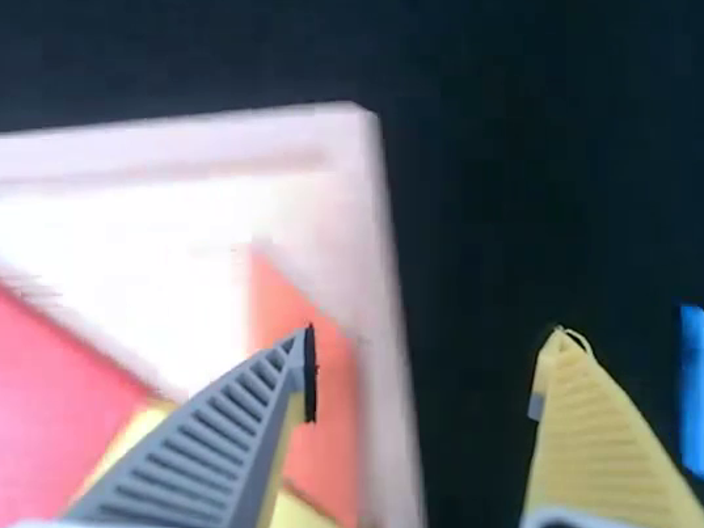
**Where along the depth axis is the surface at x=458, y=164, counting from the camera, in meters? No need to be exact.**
0.16 m

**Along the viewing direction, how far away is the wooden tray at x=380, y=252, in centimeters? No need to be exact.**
15 cm

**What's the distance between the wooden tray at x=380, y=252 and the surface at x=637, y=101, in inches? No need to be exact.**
3 in

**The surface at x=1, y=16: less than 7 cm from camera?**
No

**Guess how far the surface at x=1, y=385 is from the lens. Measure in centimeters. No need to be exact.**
13 cm

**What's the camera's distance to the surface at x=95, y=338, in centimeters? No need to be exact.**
14 cm

